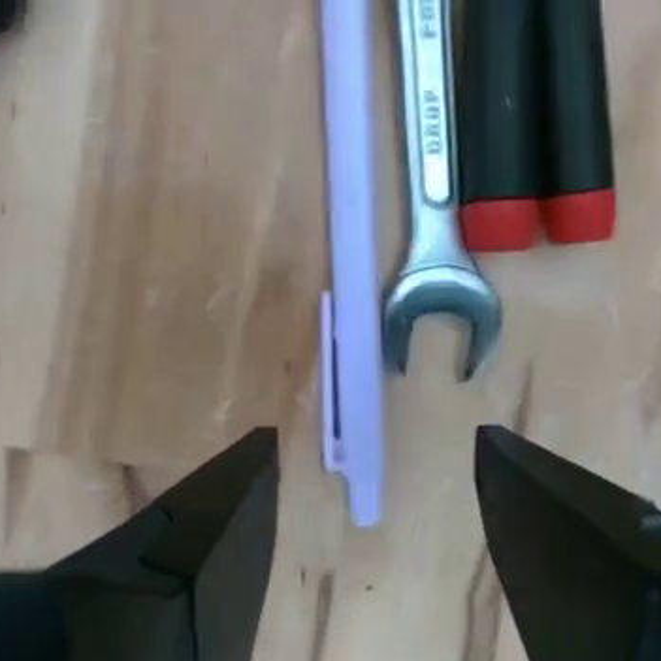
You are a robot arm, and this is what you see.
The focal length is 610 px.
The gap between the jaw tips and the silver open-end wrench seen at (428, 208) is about 4.9 cm.
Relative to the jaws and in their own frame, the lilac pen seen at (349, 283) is 0.5 cm to the left, 2.3 cm up and 2.6 cm forward.
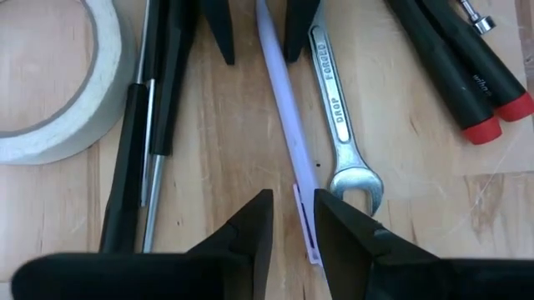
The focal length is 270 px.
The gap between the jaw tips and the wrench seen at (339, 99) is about 5.6 cm.
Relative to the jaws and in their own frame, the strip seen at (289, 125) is 0.0 cm to the left, 2.2 cm up and 3.1 cm forward.
